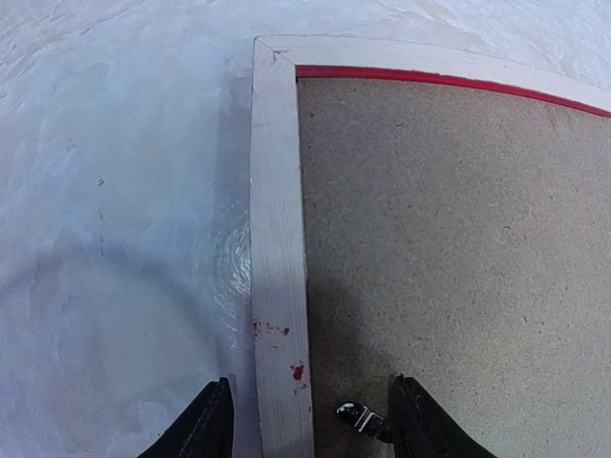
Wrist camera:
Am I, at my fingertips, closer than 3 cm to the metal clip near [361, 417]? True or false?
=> True.
